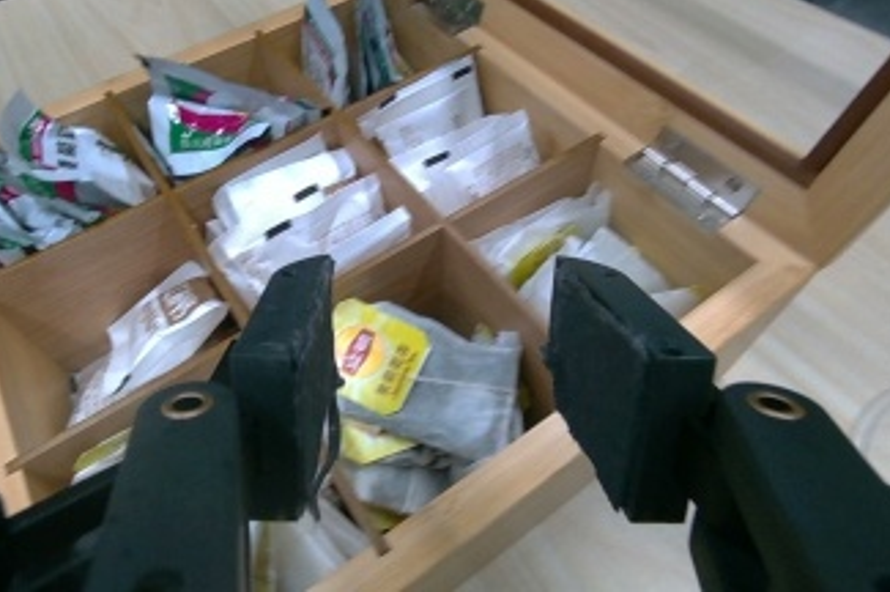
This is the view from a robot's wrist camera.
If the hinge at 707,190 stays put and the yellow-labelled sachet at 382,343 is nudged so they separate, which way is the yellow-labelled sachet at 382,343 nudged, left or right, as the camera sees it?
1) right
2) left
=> 2
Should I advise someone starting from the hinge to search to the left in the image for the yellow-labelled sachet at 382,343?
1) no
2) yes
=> 2
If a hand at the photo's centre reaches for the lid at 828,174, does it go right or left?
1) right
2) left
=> 1
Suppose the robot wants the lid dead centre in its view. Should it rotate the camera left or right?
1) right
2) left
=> 1
